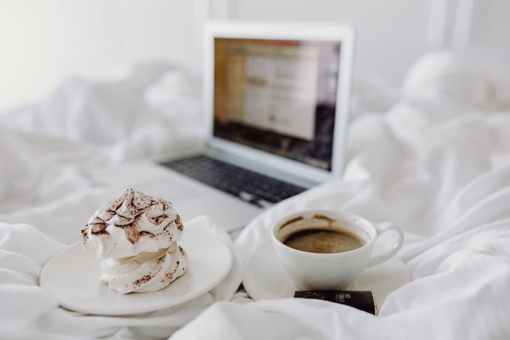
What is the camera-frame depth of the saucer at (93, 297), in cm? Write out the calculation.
Edges: (39, 283), (233, 260)
Actual span parallel to the image plane ≈ 19.2 cm
Apparent span = √((233 - 39)² + (283 - 260)²) = 195 px
Focal length ≈ 460 px
Depth = focal length · actual span / apparent span = 460 · 19.2 / 195 = 45.3 cm
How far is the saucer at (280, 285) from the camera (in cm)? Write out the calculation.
Edges: (243, 268), (411, 280)
Actual span parallel to the image plane ≈ 18.9 cm
Apparent span = √((411 - 243)² + (280 - 268)²) = 168 px
Depth = focal length · actual span / apparent span = 460 · 18.9 / 168 = 51.8 cm
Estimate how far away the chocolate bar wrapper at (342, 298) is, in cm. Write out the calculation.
Edges: (295, 291), (377, 309)
Actual span parallel to the image plane ≈ 8.5 cm
Apparent span = √((377 - 295)² + (309 - 291)²) = 84 px
Depth = focal length · actual span / apparent span = 460 · 8.5 / 84 = 46.5 cm
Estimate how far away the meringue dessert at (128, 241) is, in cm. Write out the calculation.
Edges: (81, 234), (182, 234)
Actual span parallel to the image plane ≈ 9.7 cm
Apparent span = 182 - 81 = 101 px
Depth = focal length · actual span / apparent span = 460 · 9.7 / 101 = 44.2 cm
